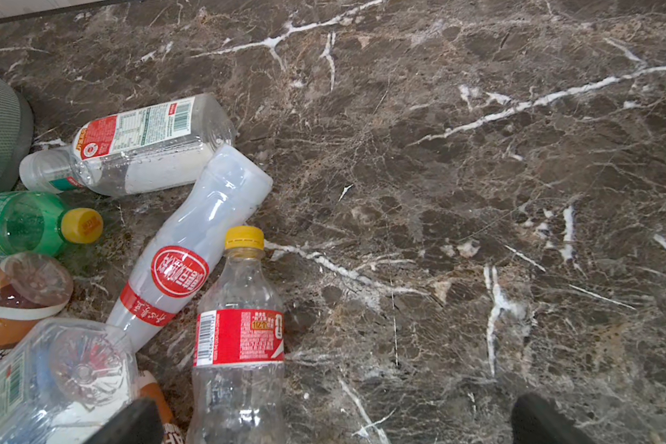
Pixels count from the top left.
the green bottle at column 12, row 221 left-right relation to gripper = left
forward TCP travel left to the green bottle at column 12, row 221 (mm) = 217
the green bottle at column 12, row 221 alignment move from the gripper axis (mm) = 286 left; 64 down
